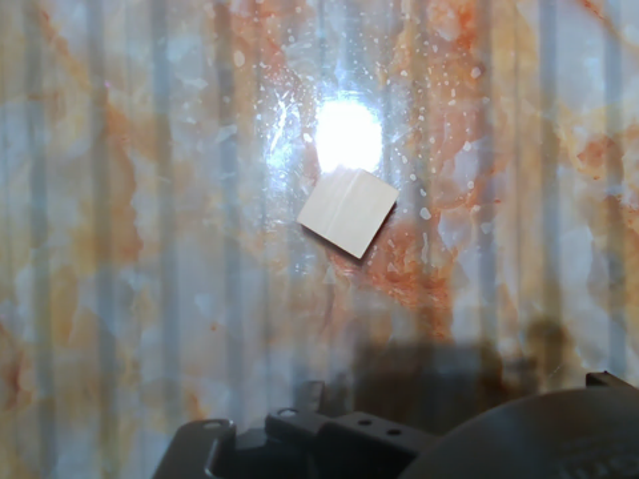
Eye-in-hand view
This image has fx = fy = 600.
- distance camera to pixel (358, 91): 43 cm
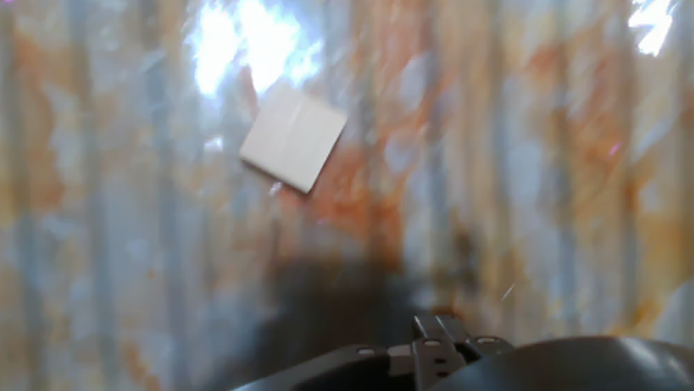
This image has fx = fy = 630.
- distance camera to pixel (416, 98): 43 cm
